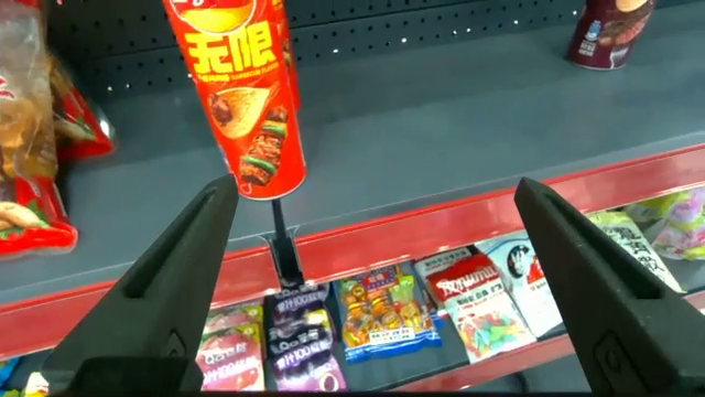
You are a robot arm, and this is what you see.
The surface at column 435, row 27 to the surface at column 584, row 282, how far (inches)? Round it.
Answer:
About 20 inches.
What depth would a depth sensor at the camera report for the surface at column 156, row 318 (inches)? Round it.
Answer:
Maybe 3 inches.
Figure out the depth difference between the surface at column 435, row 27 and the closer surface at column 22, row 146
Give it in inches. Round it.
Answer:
By about 8 inches.
